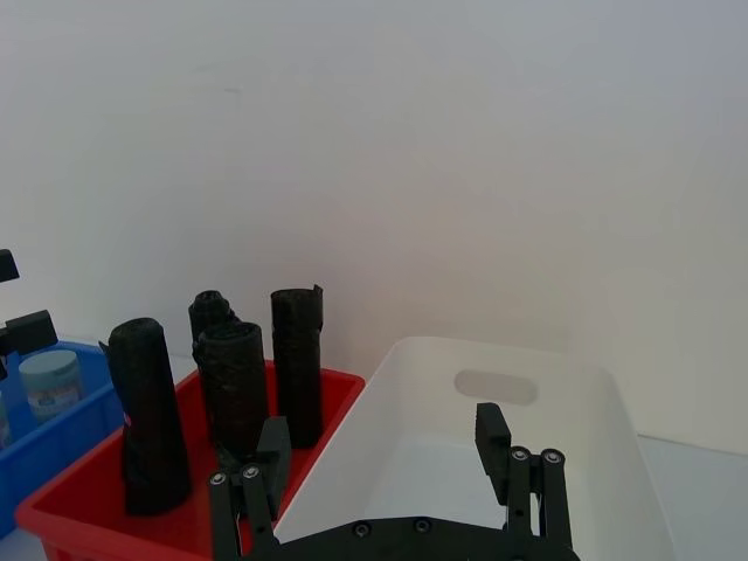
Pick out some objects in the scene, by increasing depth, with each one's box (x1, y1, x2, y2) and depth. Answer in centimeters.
1. red plastic bin: [16, 369, 365, 561]; 34.0 cm
2. black plastic bag roll: [193, 323, 269, 471]; 34.3 cm
3. black plastic bag roll: [101, 318, 192, 515]; 37.3 cm
4. blue plastic bin: [0, 341, 123, 539]; 37.8 cm
5. black plastic bag roll: [188, 290, 238, 342]; 41.4 cm
6. black plastic bag roll: [271, 285, 323, 448]; 41.6 cm
7. light blue jar: [19, 349, 83, 424]; 44.9 cm
8. white plastic bin: [277, 338, 676, 561]; 46.6 cm

